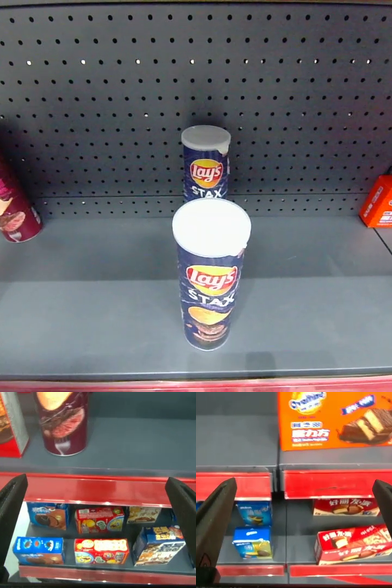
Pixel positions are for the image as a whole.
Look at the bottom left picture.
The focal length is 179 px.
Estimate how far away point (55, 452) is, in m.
0.245
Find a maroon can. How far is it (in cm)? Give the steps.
Position in the image: (63, 422)
Endpoints: (40, 424), (87, 424)
Size in the image = 87 - 40 = 47 px
Physical size ≈ 5.9 cm
Depth = focal length * physical size / size in the image = 179 * 5.9 / 47 = 22.5 cm
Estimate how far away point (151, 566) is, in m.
0.532
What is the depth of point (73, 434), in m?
0.227
